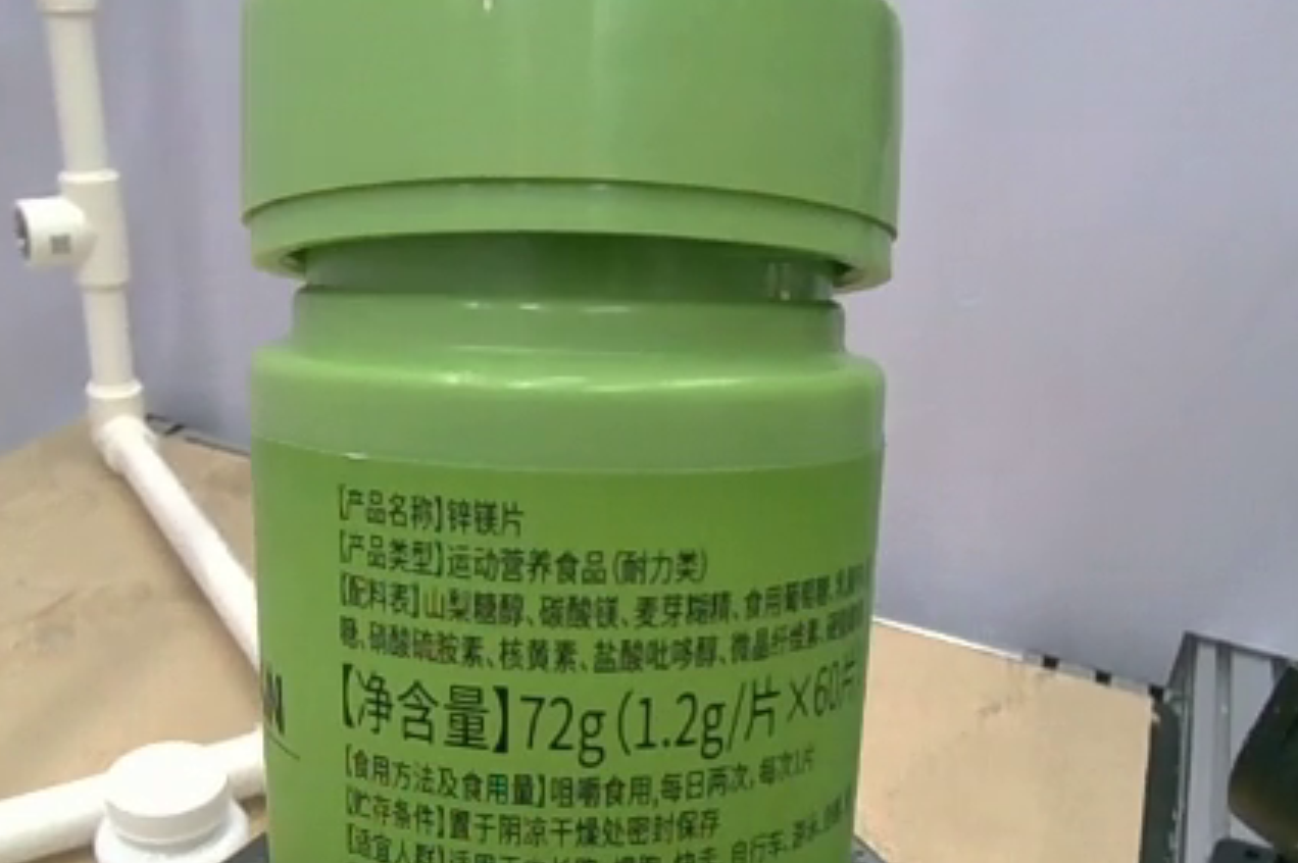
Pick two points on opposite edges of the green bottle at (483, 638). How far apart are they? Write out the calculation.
Actual size ≈ 4.4 cm
Endpoints: (261, 638), (867, 638)
Size in the image = 867 − 261 = 606 px
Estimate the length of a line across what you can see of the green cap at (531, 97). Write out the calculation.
Actual size ≈ 4.4 cm
Endpoints: (242, 90), (897, 108)
Size in the image = √((897 − 242)² + (108 − 90)²) = 655 px
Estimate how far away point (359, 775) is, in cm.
9.0
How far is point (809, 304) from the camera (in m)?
0.09
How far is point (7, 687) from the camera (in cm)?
61.4
